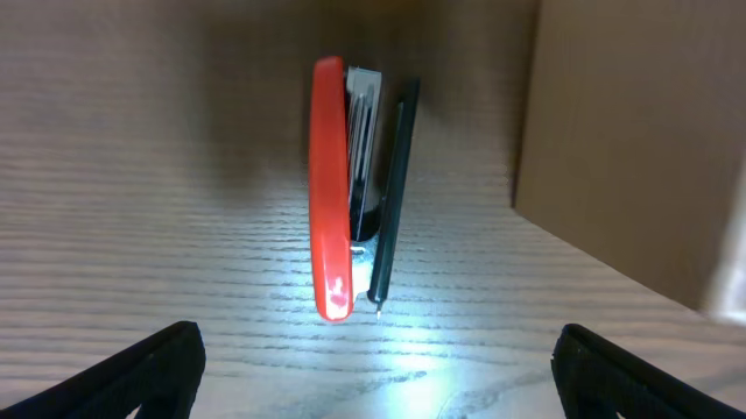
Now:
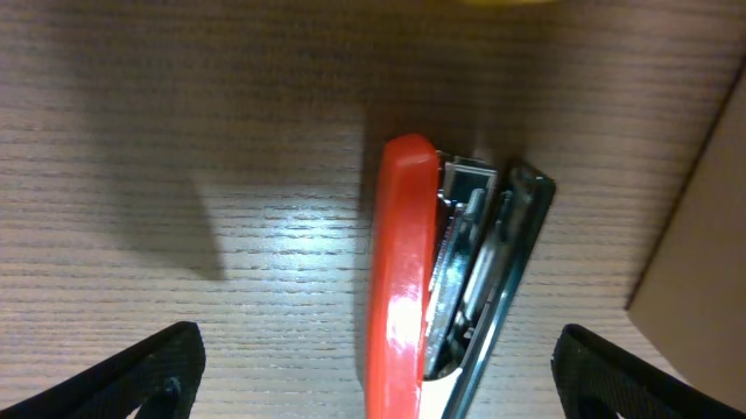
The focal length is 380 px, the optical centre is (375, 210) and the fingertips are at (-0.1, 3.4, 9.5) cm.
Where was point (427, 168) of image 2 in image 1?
[334, 66]
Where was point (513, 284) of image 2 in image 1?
[403, 163]
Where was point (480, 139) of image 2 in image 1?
[379, 62]
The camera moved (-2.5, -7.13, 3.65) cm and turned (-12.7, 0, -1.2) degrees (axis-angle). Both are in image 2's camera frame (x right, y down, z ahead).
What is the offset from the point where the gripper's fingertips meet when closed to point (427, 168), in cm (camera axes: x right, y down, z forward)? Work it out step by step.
Match in image 1: (334, 66)
Lens distortion: small
With the camera's turn undone = (334, 66) rotated by (12.7, 0, 1.2) degrees = (333, -42)
Disparity in y = -42 - 168 = -210 px
Pixels from centre = -42 - 210 = -252 px
Depth = (focal length · move down - pixels from centre · move ahead) / disparity = (380 · (-7.13) - (-252) · 3.65) / (-210) = (-2709.4 - (-919.8)) / (-210) = -1789.6 / (-210) = 8.5 cm
Right of the camera = (x - centre x) · depth / focal length = (427 - 375) · 8.5 / 380 = 1.2 cm
Down from the camera = (y - centre y) · depth / focal length = (168 - 210) · 8.5 / 380 = -0.9 cm
Offset = (right, down, depth) - fingertips = (1.2, -0.9, 8.5) - (-0.1, 3.4, 9.5) = (1.3, -4.3, -1.0) cm
Is that point where the fingertips would close? no
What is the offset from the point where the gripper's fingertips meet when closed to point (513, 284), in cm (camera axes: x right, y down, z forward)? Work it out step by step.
Match in image 1: (403, 163)
Lens distortion: small
With the camera's turn undone = (403, 163) rotated by (12.7, 0, 1.2) degrees = (406, 74)
Disparity in y = 74 - 284 = -210 px
Pixels from centre = 74 - 210 = -136 px
Depth = (focal length · move down - pixels from centre · move ahead) / disparity = (380 · (-7.13) - (-136) · 3.65) / (-210) = (-2709.4 - (-496.4)) / (-210) = -2213 / (-210) = 10.5 cm
Right of the camera = (x - centre x) · depth / focal length = (513 - 375) · 10.5 / 380 = 3.8 cm
Down from the camera = (y - centre y) · depth / focal length = (284 - 210) · 10.5 / 380 = 2.0 cm
Offset = (right, down, depth) - fingertips = (3.8, 2.0, 10.5) - (-0.1, 3.4, 9.5) = (3.9, -1.4, 1.0) cm
Is that point where the fingertips would close? maybe
